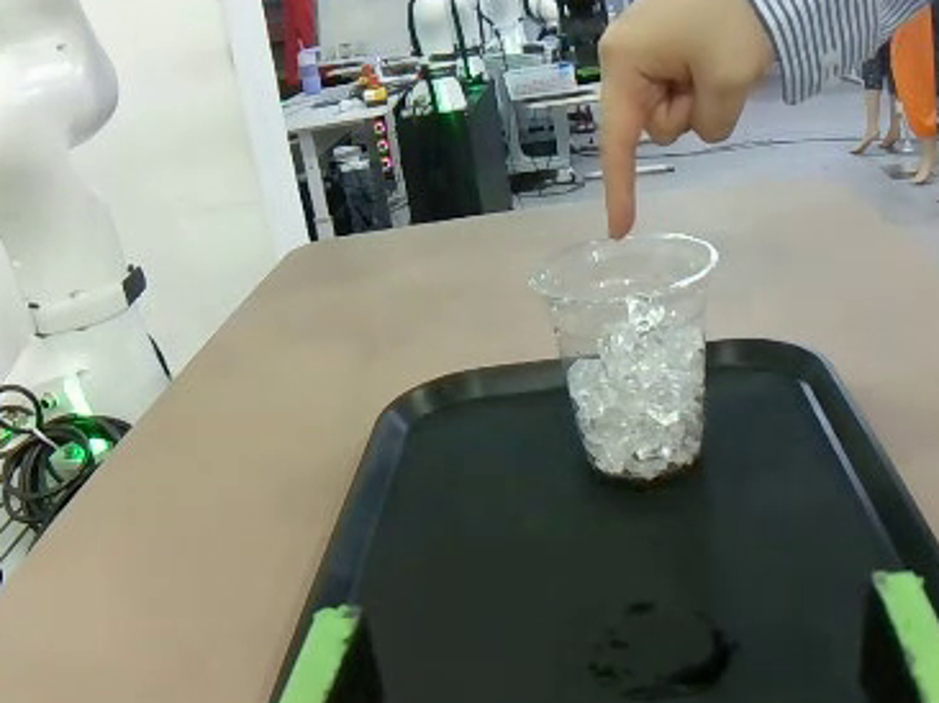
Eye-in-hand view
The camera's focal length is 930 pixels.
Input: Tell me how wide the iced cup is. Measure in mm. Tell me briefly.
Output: roughly 68 mm
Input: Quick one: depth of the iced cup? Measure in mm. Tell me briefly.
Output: 400 mm.
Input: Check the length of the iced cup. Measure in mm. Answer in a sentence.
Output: It's 111 mm long.
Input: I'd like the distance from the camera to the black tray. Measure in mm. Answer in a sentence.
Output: I'd say 362 mm.
